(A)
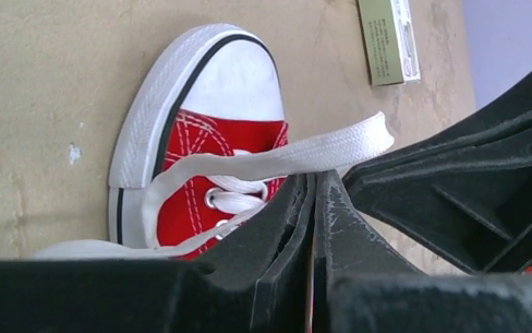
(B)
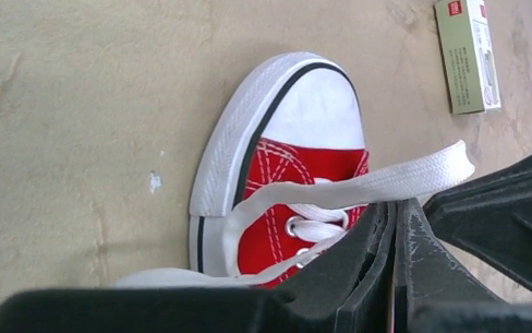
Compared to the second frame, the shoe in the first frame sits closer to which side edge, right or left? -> left
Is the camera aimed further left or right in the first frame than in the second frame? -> right
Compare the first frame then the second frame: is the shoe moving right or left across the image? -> right
